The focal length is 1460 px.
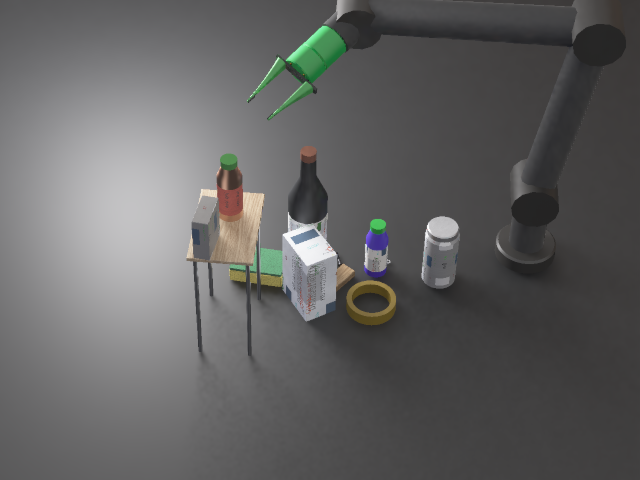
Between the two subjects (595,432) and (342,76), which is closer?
(595,432)

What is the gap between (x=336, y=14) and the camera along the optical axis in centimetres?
278.7

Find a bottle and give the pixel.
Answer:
(376, 249)

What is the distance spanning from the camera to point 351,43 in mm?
2784

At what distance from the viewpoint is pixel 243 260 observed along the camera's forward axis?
255.7 centimetres

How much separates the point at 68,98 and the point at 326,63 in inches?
30.46

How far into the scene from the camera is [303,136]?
320.2 cm

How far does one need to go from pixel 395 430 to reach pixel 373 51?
43.96 inches

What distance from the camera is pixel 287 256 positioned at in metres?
2.782

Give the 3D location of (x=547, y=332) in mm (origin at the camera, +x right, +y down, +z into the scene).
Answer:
(436, 177, 2804)

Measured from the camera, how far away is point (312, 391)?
2.690m

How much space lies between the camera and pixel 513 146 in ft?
10.468

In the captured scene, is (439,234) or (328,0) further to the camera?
(328,0)

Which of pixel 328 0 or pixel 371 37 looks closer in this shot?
pixel 371 37

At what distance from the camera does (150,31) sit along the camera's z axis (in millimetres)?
3465

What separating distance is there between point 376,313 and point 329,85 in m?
0.730

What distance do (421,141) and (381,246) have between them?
1.425 feet

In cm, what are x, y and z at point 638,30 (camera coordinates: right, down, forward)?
(76.2, -50.1, 350.2)
